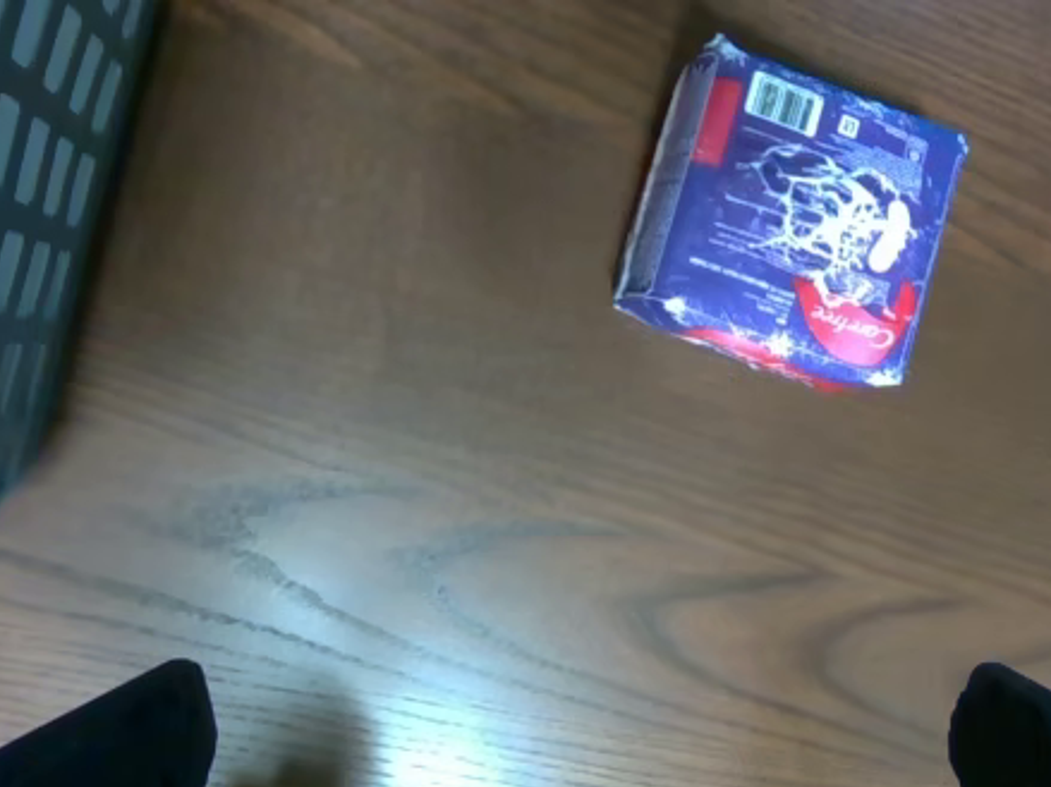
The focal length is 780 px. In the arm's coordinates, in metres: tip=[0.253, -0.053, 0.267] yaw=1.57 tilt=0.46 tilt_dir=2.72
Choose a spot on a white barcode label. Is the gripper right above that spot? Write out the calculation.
White barcode label: at (779, 99)
Where the gripper would land: (459, 480)
Offset right in the image ≈ 0.129 m
Offset up in the image ≈ 0.167 m
Image right, in the arm's axes = (cos(yaw), sin(yaw)) = (cos(1.57), sin(1.57)) = (0.001, 1.000)
Image up, in the arm's axes = (-sin(yaw), cos(yaw)) = (-1.000, 0.001)
Move = offset right · image right + offset up · image up = 0.129 · (0.001, 1.000) + 0.167 · (-1.000, 0.001) = (-0.167, 0.129) m
New position = tip + move = (0.253, -0.053) + (-0.167, 0.129) = (0.086, 0.076) m
Distance to move = √((-0.167)² + 0.129²) = 0.211 m
Lined up (within 0.02 m)? 0.211 ≥ 0.02, so no
